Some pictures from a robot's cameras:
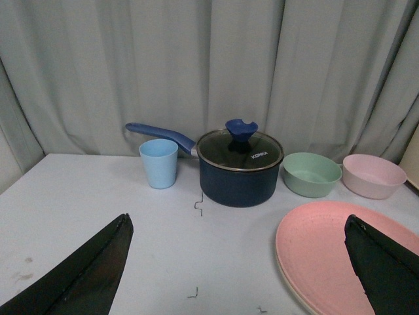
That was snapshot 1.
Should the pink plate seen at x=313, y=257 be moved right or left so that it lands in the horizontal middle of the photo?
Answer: Left.
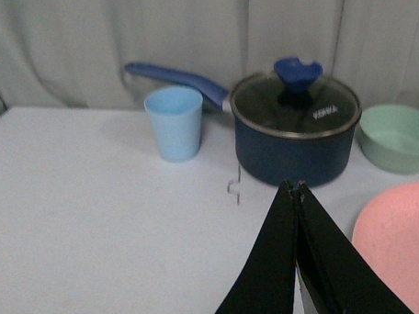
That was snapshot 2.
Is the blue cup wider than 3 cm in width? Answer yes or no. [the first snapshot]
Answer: Yes.
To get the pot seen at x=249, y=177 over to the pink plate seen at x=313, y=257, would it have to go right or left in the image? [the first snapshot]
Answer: Right.
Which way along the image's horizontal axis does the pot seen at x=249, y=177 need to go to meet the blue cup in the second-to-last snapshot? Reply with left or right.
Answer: Left.
